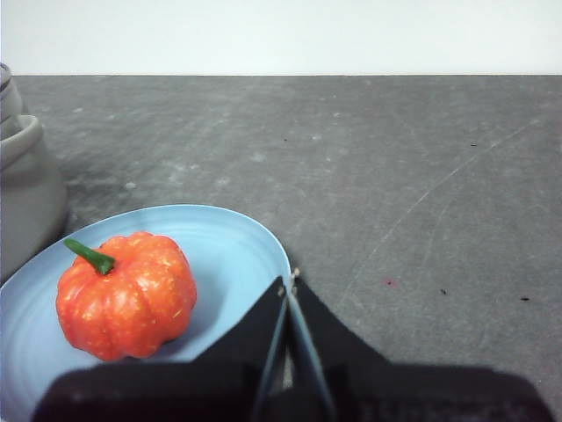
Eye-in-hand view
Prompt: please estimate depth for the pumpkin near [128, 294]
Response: 0.221m.

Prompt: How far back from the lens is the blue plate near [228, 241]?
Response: 0.331m.

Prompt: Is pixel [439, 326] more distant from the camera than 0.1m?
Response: Yes.

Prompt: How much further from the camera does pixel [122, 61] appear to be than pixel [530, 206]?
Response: 0.443m.

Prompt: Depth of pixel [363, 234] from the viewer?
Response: 0.339m.

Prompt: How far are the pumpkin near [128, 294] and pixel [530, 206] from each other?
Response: 0.338m.

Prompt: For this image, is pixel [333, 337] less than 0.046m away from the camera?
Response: No.

